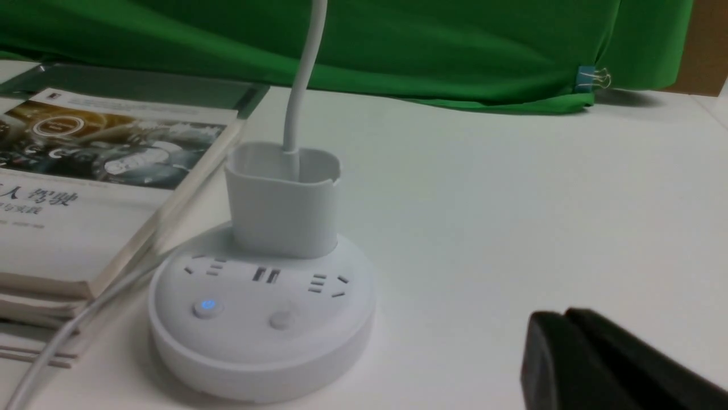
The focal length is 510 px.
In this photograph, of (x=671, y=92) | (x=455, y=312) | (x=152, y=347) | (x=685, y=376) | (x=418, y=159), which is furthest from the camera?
(x=671, y=92)

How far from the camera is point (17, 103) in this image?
460 mm

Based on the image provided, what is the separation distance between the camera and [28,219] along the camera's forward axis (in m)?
0.328

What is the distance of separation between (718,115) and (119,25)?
739mm

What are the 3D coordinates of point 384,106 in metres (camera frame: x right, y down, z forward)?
(0.024, -0.122, 0.607)

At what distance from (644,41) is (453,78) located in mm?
218

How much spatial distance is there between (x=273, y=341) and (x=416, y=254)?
0.487 feet

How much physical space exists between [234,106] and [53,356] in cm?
29.1

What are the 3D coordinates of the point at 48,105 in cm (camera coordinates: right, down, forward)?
(-28.0, -9.3, 45.8)

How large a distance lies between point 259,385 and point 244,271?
75 mm

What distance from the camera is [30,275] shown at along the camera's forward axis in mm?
288

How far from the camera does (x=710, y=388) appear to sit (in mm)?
86

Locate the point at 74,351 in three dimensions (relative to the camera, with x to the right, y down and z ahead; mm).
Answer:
(-161, 78, 288)

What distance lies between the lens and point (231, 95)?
1.738 feet

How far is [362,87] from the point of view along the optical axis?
623mm

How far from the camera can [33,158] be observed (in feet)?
1.267

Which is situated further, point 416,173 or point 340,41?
point 340,41

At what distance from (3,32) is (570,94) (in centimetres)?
63.9

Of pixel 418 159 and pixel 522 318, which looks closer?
pixel 522 318

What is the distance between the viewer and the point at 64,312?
0.936 ft

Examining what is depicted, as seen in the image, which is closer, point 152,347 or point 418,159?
point 152,347

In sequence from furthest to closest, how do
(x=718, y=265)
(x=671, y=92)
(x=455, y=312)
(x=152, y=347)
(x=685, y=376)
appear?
1. (x=671, y=92)
2. (x=718, y=265)
3. (x=455, y=312)
4. (x=152, y=347)
5. (x=685, y=376)

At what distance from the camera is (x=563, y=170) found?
0.517 metres
